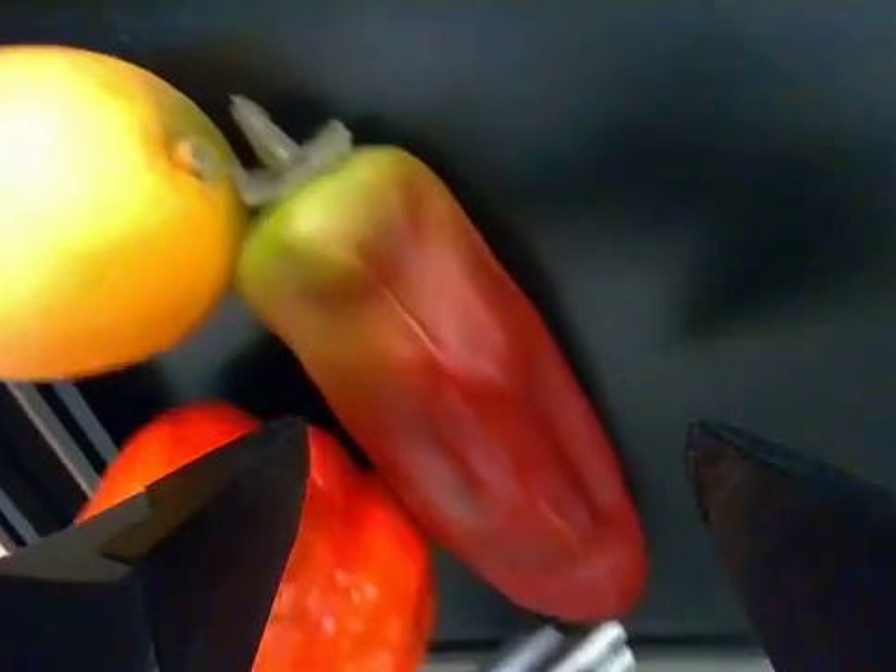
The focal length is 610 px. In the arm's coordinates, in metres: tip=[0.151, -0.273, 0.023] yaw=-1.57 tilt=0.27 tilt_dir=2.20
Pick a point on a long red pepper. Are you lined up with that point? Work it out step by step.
Long red pepper: at (437, 381)
Spot straight below the gripper: (512, 418)
Gap right in the image ≈ -0.014 m
Gap up in the image ≈ 0.009 m
Image right, in the arm's axes = (cos(yaw), sin(yaw)) = (cos(-1.57), sin(-1.57)) = (0.001, -1.000)
Image up, in the arm's axes = (-sin(yaw), cos(yaw)) = (1.000, 0.001)
Move = gap right × image right + gap up × image up = -0.014 × (0.001, -1.000) + 0.009 × (1.000, 0.001) = (0.009, 0.014) m
Target = tip + move = (0.151, -0.273) + (0.009, 0.014) = (0.160, -0.259) m
Length of the move = √(0.009² + 0.014²) = 0.017 m
Lined up (within 0.02 m)? 0.017 < 0.02, so yes
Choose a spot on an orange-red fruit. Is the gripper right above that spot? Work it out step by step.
Orange-red fruit: at (346, 549)
Spot straight below the gripper: (512, 418)
Gap right in the image ≈ -0.032 m
Gap up in the image ≈ -0.031 m
Image right, in the arm's axes = (cos(yaw), sin(yaw)) = (cos(-1.57), sin(-1.57)) = (0.001, -1.000)
Image up, in the arm's axes = (-sin(yaw), cos(yaw)) = (1.000, 0.001)
Move = gap right × image right + gap up × image up = -0.032 × (0.001, -1.000) + (-0.031) × (1.000, 0.001) = (-0.031, 0.032) m
Target = tip + move = (0.151, -0.273) + (-0.031, 0.032) = (0.120, -0.241) m
Length of the move = √((-0.031)² + 0.032²) = 0.045 m
Lined up (within 0.02 m)? 0.045 ≥ 0.02, so no
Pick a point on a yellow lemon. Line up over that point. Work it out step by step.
Yellow lemon: at (36, 206)
Spot straight below the gripper: (512, 418)
Gap right in the image ≈ -0.073 m
Gap up in the image ≈ 0.044 m
Image right, in the arm's axes = (cos(yaw), sin(yaw)) = (cos(-1.57), sin(-1.57)) = (0.001, -1.000)
Image up, in the arm's axes = (-sin(yaw), cos(yaw)) = (1.000, 0.001)
Move = gap right × image right + gap up × image up = -0.073 × (0.001, -1.000) + 0.044 × (1.000, 0.001) = (0.044, 0.073) m
Target = tip + move = (0.151, -0.273) + (0.044, 0.073) = (0.195, -0.200) m
Length of the move = √(0.044² + 0.073²) = 0.085 m
Lined up already (within 0.02 m)? 0.085 ≥ 0.02, so no
